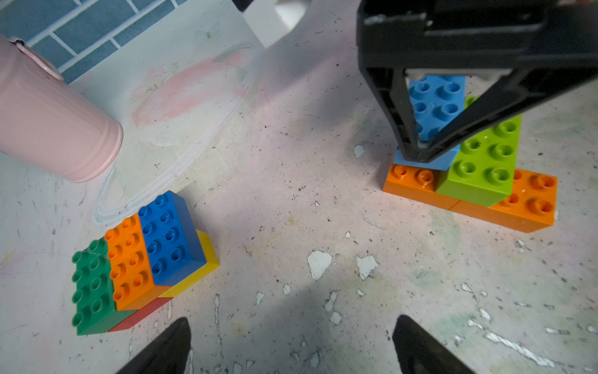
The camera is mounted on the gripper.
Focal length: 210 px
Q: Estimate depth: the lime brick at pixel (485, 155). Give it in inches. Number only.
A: 4.9
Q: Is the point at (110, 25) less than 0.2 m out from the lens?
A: no
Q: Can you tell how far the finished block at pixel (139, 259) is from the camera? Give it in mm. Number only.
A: 155
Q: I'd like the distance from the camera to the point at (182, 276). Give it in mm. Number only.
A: 159
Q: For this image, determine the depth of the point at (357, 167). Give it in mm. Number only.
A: 183
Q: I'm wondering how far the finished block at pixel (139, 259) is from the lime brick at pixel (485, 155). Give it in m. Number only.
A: 0.238
